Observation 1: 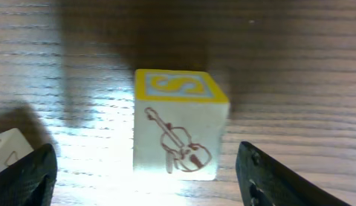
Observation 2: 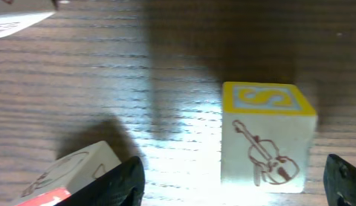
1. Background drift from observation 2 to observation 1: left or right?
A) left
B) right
A
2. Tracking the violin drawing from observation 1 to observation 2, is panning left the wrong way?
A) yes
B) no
A
